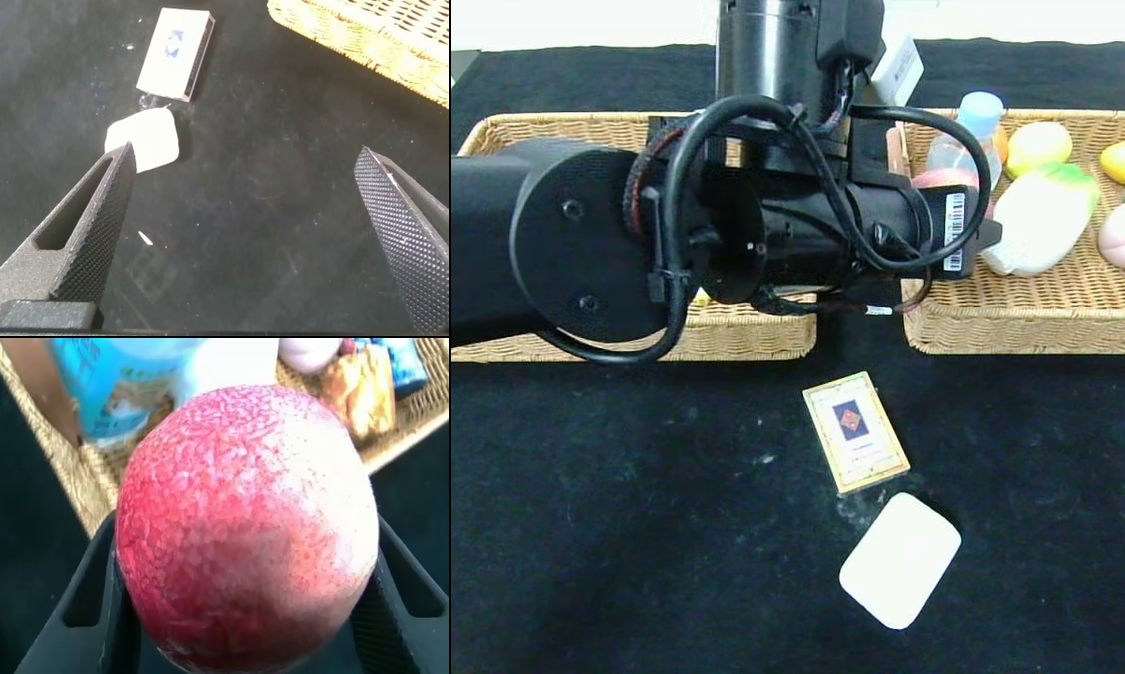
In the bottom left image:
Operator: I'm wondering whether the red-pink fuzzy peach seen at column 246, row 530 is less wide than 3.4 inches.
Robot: yep
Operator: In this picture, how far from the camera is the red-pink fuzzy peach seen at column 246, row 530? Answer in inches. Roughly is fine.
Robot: ~3 inches
